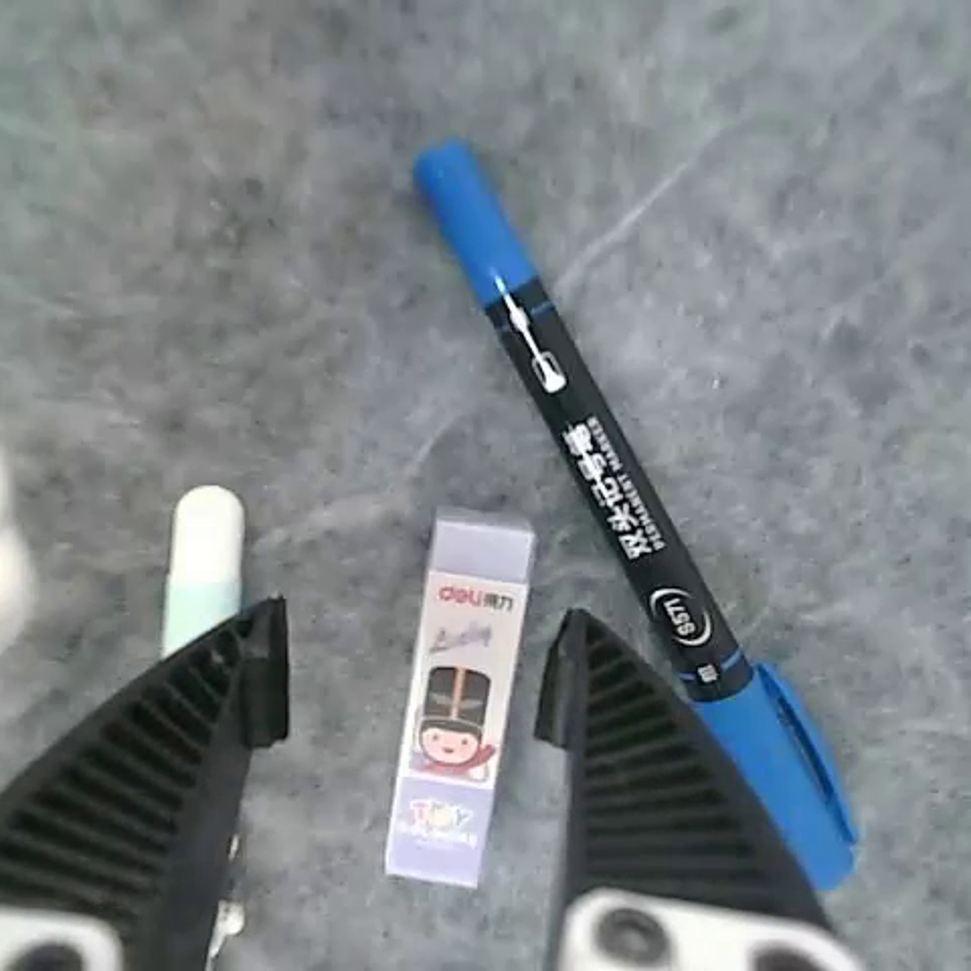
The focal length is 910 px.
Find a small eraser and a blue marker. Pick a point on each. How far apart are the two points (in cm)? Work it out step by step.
Small eraser: pixel (460, 698), depth: about 14.5 cm
Blue marker: pixel (622, 508), depth: about 14.6 cm
Difference in the image plane: about 4.0 cm
Depth difference = 14.6 - 14.5 = 0.1 cm
Distance = sqrt(difference in the image plane^2 + depth difference^2) = sqrt(4.0^2 + 0.1^2) = 4.0 cm
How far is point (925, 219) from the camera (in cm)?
15.3
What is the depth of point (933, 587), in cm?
15.7
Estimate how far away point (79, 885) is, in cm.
8.5
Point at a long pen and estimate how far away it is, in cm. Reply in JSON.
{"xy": [203, 569], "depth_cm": 15.1}
